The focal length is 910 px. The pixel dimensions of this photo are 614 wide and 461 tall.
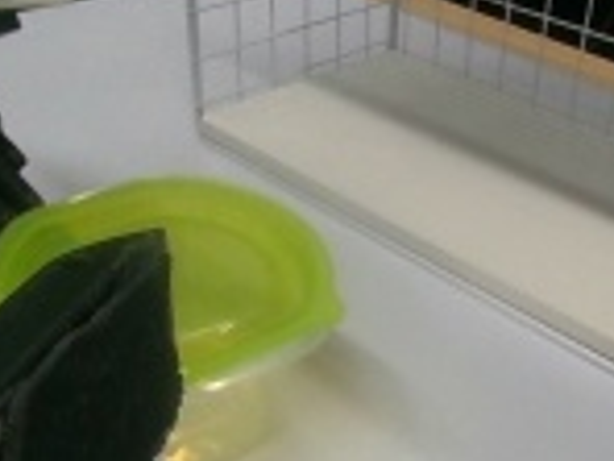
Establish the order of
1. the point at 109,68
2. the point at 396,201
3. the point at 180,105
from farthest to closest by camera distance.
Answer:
the point at 109,68
the point at 180,105
the point at 396,201

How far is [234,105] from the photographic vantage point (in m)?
0.505

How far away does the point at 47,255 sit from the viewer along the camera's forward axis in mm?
328

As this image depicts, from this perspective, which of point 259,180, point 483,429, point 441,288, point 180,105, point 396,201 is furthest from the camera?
point 180,105

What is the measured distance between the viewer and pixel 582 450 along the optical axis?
0.306 metres

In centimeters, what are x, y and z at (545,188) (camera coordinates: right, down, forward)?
(11.7, -2.0, 43.2)

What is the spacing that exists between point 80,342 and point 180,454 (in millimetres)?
241

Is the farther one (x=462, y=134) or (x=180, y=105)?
(x=180, y=105)

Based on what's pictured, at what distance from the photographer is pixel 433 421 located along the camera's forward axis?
1.046 ft

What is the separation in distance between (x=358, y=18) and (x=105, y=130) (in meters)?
0.231

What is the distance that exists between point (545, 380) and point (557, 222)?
0.310ft

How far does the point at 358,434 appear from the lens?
314mm

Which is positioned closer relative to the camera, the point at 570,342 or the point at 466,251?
the point at 570,342

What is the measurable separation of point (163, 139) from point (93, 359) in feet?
1.405

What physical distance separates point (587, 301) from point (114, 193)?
18.8 centimetres

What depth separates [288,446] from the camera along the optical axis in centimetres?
31.0

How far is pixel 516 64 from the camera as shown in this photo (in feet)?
1.941

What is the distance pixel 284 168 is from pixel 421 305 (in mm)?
115

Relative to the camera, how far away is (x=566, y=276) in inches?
14.60

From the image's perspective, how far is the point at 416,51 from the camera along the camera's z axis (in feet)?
1.963

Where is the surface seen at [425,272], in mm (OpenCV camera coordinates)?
(53, 18, 397)

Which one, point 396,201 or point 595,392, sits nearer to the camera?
point 595,392

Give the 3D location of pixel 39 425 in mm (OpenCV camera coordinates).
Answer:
(-20, 15, 70)
